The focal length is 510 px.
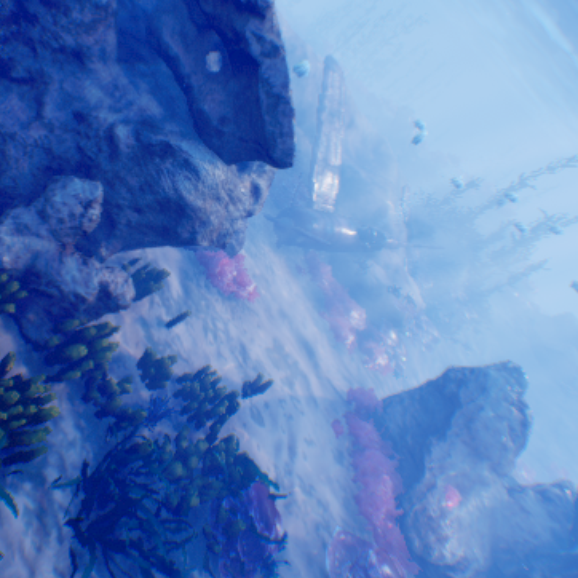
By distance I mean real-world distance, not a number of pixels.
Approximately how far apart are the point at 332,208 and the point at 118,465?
48.8 feet

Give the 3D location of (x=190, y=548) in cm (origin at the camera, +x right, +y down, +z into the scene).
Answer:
(-147, 359, 785)

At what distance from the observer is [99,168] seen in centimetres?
683

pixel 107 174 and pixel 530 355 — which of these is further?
pixel 530 355

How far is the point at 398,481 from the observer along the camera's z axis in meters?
13.1

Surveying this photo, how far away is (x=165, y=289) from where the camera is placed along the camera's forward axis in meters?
10.1

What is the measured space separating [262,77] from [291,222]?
1026 centimetres

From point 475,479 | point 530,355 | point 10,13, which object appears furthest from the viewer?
point 530,355

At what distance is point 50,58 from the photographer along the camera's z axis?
6.32 m

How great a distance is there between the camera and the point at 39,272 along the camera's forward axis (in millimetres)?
6225

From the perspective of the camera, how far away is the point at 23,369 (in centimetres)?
629

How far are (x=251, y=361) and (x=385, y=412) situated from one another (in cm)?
426

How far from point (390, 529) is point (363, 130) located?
18418 millimetres

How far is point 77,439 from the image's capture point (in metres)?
6.88

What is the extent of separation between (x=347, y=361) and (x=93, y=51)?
1253 cm

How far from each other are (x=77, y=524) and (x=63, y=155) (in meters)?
4.58

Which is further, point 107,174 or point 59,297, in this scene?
point 107,174

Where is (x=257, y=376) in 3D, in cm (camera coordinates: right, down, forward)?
(-70, 165, 1068)

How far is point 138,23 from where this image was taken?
777cm

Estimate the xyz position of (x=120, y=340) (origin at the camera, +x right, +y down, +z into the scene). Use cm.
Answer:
(-284, 83, 846)

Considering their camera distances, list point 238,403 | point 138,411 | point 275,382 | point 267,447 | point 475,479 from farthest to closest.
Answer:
point 475,479
point 275,382
point 267,447
point 238,403
point 138,411

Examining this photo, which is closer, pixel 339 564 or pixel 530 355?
pixel 339 564

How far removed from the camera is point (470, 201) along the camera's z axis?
40.1 metres
